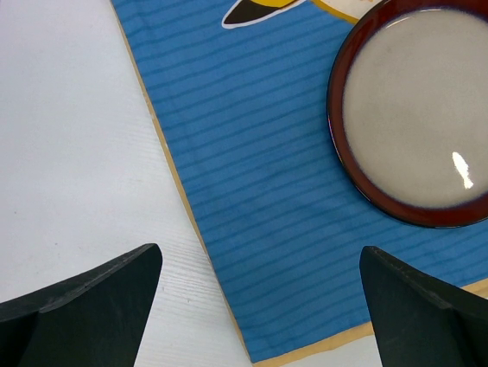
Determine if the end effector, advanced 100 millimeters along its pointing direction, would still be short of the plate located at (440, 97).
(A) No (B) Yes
(B)

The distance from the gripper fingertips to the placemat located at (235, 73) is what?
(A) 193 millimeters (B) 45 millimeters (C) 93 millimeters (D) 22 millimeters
(A)

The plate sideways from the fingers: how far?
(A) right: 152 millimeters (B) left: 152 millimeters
(A)

